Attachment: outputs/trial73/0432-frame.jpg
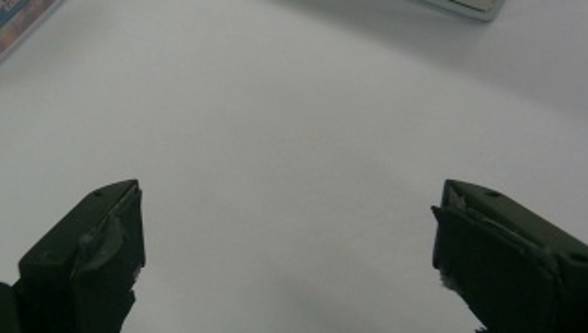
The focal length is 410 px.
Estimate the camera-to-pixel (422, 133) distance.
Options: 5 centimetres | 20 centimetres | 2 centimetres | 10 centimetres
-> 20 centimetres
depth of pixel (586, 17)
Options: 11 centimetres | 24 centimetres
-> 24 centimetres
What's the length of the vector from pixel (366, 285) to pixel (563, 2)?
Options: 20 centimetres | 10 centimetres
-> 20 centimetres
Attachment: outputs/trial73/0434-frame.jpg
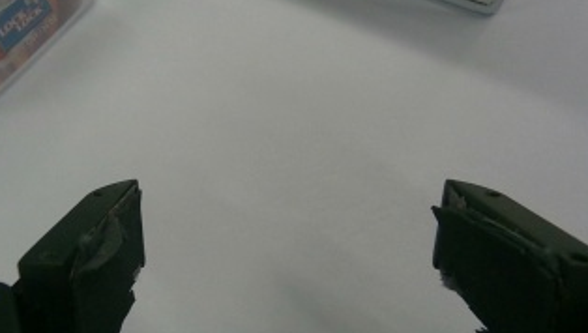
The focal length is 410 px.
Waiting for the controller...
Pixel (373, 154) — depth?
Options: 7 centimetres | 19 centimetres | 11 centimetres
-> 19 centimetres
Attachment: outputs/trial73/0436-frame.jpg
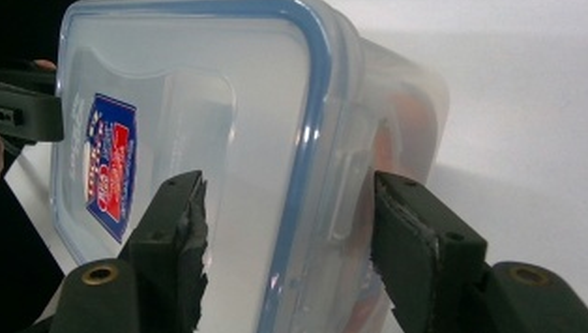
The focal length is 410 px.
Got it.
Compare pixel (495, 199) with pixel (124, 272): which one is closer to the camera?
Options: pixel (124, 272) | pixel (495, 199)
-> pixel (124, 272)
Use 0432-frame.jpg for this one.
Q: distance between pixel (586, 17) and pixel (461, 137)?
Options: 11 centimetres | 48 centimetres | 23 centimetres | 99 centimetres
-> 11 centimetres
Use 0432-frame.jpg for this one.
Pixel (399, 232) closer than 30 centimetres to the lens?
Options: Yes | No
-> Yes
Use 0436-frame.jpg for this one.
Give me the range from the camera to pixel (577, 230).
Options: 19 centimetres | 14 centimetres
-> 14 centimetres
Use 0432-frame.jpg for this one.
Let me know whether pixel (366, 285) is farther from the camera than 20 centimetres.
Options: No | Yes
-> No
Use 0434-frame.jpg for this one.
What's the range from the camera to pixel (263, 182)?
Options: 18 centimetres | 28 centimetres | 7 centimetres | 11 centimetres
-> 18 centimetres
